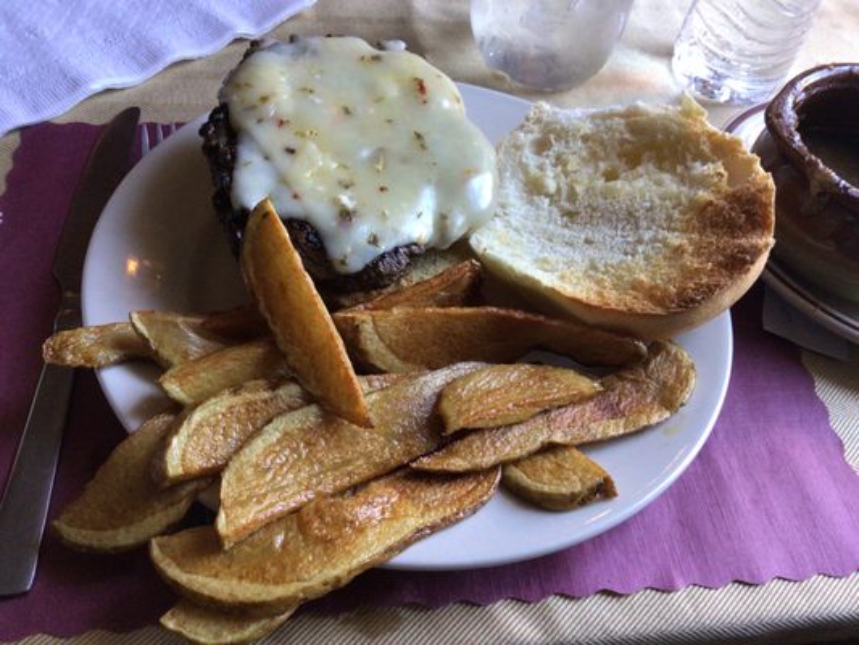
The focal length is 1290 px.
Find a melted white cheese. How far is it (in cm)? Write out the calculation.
Pixel: (360, 147)
Edge pixels: (224, 86), (489, 208)
Size in pixels = √((489 - 224)² + (208 - 86)²) = 292 px
Physical size ≈ 12.0 cm
Distance = focal length × physical size / size in pixels = 1290 × 12.0 / 292 = 53.0 cm
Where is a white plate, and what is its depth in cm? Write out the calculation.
Pixel: (203, 274)
Edge pixels: (102, 226), (668, 482)
Size in pixels = √((668 - 102)² + (482 - 226)²) = 621 px
Physical size ≈ 24.8 cm
Distance = focal length × physical size / size in pixels = 1290 × 24.8 / 621 = 51.5 cm
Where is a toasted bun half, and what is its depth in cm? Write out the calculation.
Pixel: (629, 218)
Edge pixels: (500, 205), (771, 231)
Size in pixels = √((771 - 500)² + (231 - 205)²) = 272 px
Physical size ≈ 11.6 cm
Distance = focal length × physical size / size in pixels = 1290 × 11.6 / 272 = 55.0 cm
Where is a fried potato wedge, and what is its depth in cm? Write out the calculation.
Pixel: (318, 540)
Edge pixels: (173, 586), (495, 486)
Size in pixels = √((495 - 173)² + (586 - 486)²) = 337 px
Physical size ≈ 11.1 cm
Distance = focal length × physical size / size in pixels = 1290 × 11.1 / 337 = 42.5 cm
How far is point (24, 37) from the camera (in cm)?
65.1
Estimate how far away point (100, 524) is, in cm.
43.9
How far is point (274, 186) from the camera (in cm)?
50.7
